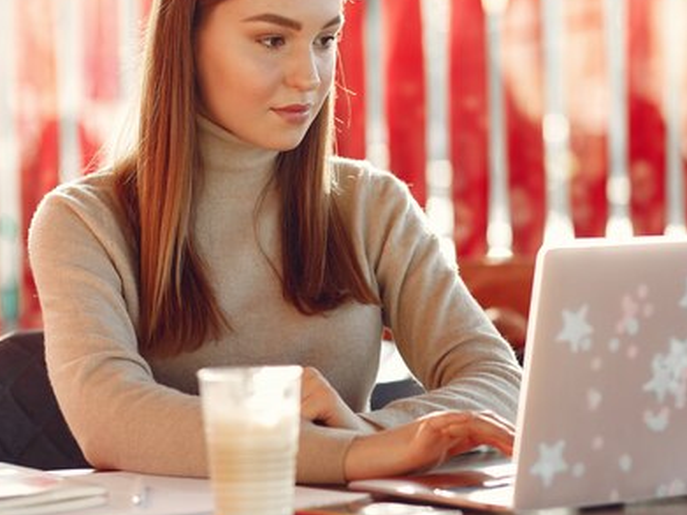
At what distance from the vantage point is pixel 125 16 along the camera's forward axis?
3.76m

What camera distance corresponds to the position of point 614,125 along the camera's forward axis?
3.86 metres

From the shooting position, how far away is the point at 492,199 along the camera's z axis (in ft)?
12.7

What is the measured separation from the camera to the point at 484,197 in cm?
381

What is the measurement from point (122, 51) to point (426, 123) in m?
0.70

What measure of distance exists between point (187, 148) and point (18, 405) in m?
0.36

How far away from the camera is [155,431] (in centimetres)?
155

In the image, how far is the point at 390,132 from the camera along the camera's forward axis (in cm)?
380

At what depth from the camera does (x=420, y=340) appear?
195 centimetres

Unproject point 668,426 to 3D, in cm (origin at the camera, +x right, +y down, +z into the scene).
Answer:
(26, 13, 133)

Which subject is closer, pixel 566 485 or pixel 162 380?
pixel 566 485

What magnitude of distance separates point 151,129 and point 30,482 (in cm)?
61

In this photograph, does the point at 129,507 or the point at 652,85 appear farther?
the point at 652,85

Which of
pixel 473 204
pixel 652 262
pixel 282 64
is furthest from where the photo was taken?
pixel 473 204

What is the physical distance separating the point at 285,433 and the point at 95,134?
2638 millimetres

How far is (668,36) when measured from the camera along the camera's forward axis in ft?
12.6

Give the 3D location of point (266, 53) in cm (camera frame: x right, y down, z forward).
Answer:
(-8, -22, 182)

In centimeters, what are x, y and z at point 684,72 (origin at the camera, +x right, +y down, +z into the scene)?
(77, -42, 381)

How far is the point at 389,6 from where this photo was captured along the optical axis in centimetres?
379

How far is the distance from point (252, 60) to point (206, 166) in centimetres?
17

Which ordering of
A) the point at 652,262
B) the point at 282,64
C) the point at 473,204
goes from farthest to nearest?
the point at 473,204
the point at 282,64
the point at 652,262

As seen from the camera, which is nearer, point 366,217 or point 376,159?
point 366,217

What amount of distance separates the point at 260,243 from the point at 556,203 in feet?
6.92
